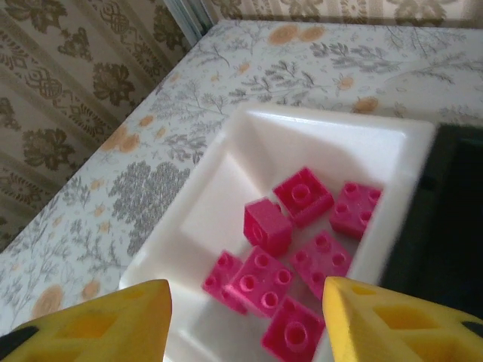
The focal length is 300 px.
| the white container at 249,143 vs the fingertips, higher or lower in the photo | higher |
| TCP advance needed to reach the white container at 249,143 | 13.0 cm |
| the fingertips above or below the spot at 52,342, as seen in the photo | above |
